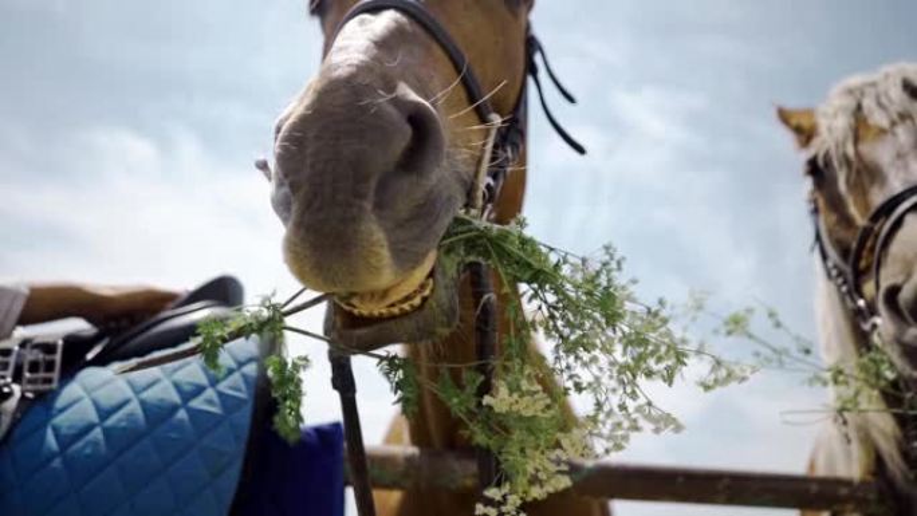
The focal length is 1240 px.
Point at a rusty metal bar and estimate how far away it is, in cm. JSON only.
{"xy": [633, 483], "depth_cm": 217.1}
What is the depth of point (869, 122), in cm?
258.5
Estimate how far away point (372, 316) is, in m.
1.313
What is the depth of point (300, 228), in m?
1.183
